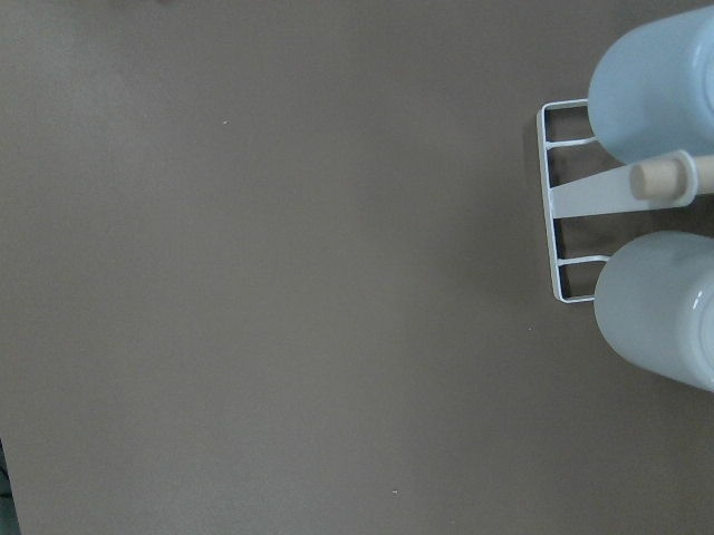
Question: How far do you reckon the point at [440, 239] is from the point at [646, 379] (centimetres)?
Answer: ~17 centimetres

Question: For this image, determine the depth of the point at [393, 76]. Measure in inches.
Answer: ~14 inches

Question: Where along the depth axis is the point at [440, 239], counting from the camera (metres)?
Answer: ~0.36 metres

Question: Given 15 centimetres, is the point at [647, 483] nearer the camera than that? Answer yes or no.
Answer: no

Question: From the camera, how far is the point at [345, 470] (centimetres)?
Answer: ~37 centimetres

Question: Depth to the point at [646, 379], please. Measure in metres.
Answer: ~0.35 metres

